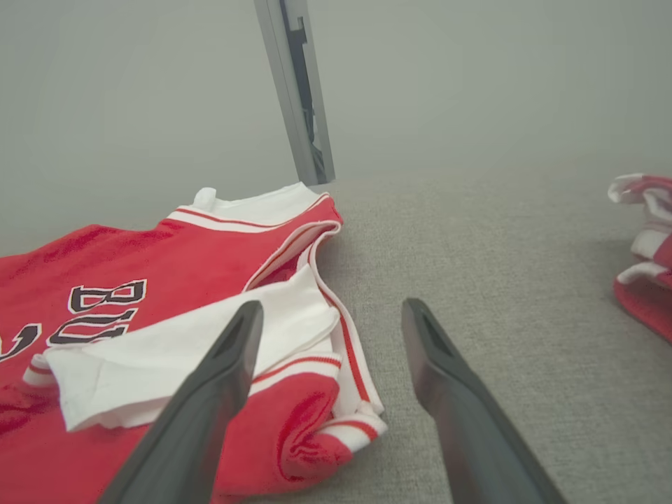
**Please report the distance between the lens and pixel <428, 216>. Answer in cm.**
Around 27.6 centimeters.

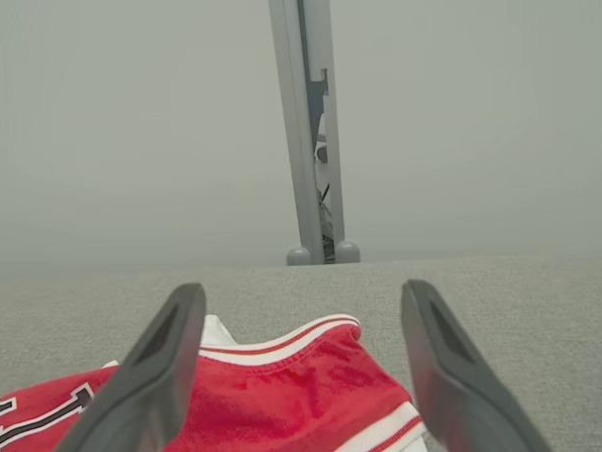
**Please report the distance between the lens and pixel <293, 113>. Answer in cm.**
Around 68.5 centimeters.

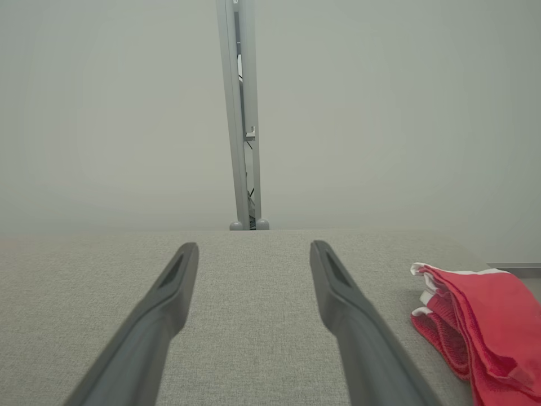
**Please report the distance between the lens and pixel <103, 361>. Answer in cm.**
Around 5.5 centimeters.

